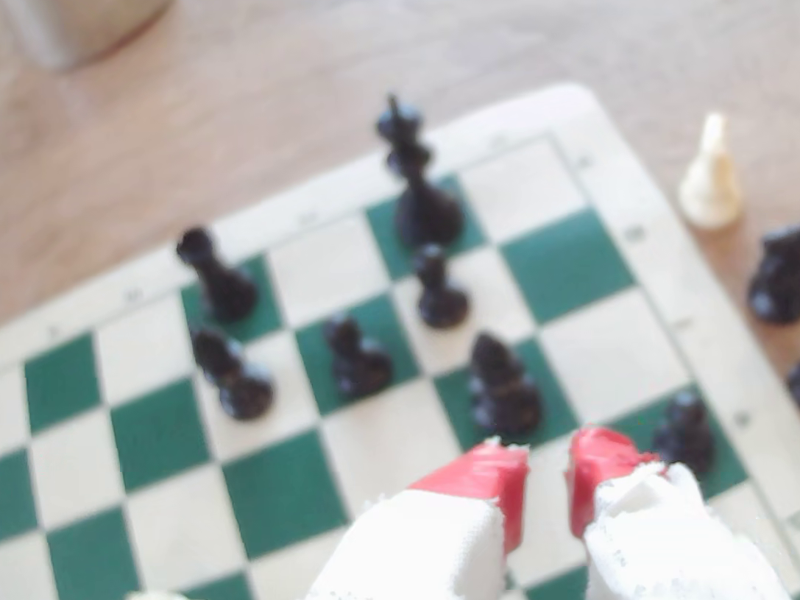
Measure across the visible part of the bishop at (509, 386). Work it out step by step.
Actual size ≈ 1.6 cm
Edge pixels: (472, 390), (532, 384)
Size in the image = sqrt((532 - 472)^2 + (390 - 384)^2) = 60 px
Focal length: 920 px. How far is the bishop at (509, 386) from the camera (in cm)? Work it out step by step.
Depth = focal length * actual size / size in the image = 920 * 1.6 / 60 = 24.5 cm
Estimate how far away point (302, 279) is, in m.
0.29
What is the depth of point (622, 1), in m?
0.34
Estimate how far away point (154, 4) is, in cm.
37.5
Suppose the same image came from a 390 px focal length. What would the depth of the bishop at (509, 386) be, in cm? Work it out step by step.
Depth = focal length * actual size / size in the image = 390 * 1.6 / 60 = 10.4 cm
